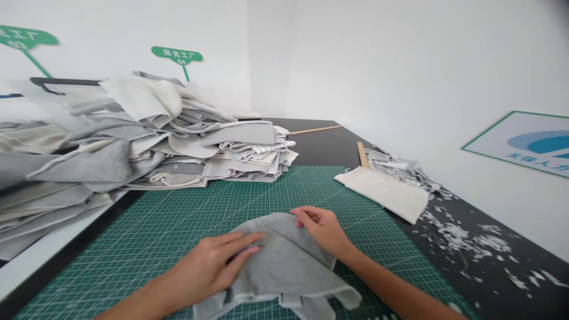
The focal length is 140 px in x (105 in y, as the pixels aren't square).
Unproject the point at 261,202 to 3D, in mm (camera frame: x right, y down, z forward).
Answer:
(-52, 148, 348)

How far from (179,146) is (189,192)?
16.2 centimetres

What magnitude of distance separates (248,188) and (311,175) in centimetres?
21.0

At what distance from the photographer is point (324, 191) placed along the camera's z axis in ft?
1.314

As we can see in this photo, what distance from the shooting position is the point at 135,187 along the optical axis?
0.356 meters

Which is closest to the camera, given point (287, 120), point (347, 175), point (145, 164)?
point (145, 164)

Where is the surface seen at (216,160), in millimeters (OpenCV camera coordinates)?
(-199, 7, 419)

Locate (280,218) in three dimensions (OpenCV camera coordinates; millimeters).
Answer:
(-2, 168, 291)

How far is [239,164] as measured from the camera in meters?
0.378

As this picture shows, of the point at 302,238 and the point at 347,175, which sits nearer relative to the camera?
the point at 302,238

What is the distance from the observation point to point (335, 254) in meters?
0.215

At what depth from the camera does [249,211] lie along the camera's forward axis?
0.324 metres

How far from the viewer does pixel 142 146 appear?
320 mm

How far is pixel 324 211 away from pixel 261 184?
20.7 centimetres

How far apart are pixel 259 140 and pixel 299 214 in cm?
24.1

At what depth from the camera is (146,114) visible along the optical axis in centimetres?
28.0

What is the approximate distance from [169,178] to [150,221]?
131mm

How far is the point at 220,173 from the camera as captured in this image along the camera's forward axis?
38.7cm

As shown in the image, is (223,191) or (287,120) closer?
(223,191)

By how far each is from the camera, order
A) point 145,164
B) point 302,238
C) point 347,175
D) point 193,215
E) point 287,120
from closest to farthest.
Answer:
point 302,238 < point 193,215 < point 145,164 < point 347,175 < point 287,120

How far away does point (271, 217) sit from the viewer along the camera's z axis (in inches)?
11.44

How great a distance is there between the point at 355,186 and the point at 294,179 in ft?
0.608
